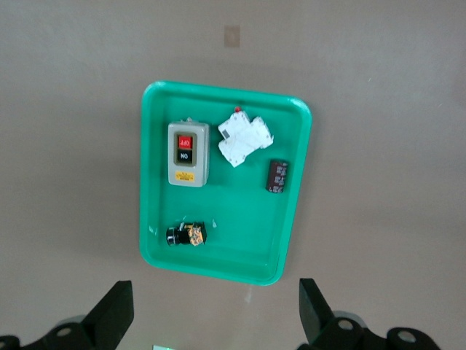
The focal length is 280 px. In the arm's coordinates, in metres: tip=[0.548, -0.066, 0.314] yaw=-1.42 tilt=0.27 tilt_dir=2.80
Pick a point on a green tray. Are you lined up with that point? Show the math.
Green tray: at (156, 251)
Spot straight below the gripper: (253, 153)
Offset right in the image ≈ -0.181 m
Offset up in the image ≈ -0.186 m
Image right, in the arm's axes = (cos(yaw), sin(yaw)) = (cos(-1.42), sin(-1.42)) = (0.150, -0.989)
Image up, in the arm's axes = (-sin(yaw), cos(yaw)) = (0.989, 0.150)
Move = offset right × image right + offset up × image up = -0.181 × (0.150, -0.989) + (-0.186) × (0.989, 0.150) = (-0.211, 0.151) m
New position = tip + move = (0.548, -0.066) + (-0.211, 0.151) = (0.337, 0.085) m
Distance to move = √((-0.211)² + 0.151²) = 0.259 m
Lined up (within 0.02 m)? 0.259 ≥ 0.02, so no
